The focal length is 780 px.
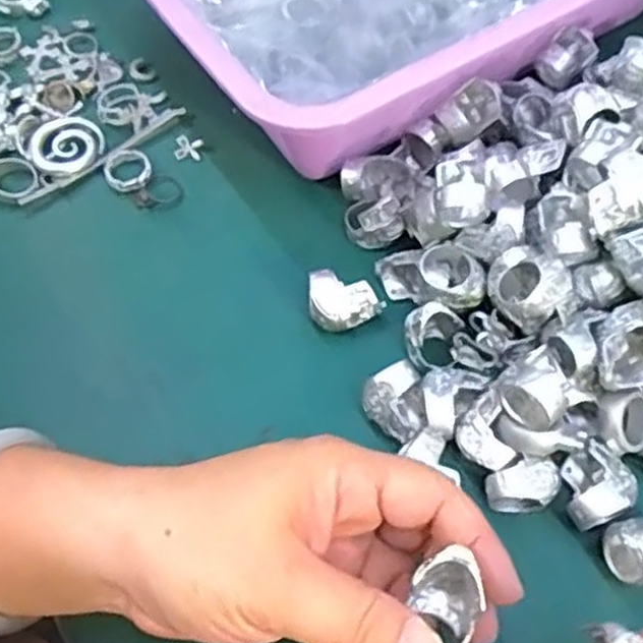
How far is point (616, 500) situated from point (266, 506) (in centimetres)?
14.8

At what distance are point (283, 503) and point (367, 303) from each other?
0.456ft

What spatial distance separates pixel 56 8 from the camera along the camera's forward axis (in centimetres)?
47.4

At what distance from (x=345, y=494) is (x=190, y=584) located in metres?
0.053

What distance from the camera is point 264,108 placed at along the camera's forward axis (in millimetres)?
330

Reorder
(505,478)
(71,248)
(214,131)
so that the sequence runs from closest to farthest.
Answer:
(505,478), (71,248), (214,131)

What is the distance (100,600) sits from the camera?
0.829ft

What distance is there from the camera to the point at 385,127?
38.3cm

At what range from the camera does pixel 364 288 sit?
14.06 inches

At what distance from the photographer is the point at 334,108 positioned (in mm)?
330

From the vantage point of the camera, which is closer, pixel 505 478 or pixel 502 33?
pixel 505 478

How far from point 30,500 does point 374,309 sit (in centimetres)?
17.2

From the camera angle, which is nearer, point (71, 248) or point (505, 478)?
point (505, 478)

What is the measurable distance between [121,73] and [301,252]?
0.163m

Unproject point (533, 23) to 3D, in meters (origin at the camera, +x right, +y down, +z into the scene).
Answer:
(0.099, -0.139, 0.360)

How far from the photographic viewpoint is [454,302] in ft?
1.144

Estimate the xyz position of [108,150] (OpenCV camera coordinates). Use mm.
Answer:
(-116, -93, 420)

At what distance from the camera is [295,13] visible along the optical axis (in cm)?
42.2

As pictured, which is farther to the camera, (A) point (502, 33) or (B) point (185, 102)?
(B) point (185, 102)

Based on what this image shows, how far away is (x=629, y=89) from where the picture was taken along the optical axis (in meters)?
0.360

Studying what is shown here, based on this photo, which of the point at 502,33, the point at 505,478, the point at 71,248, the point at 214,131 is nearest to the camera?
the point at 505,478

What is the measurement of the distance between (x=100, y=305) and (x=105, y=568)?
168 mm

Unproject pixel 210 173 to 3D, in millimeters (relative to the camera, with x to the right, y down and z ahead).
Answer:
(-60, -80, 420)
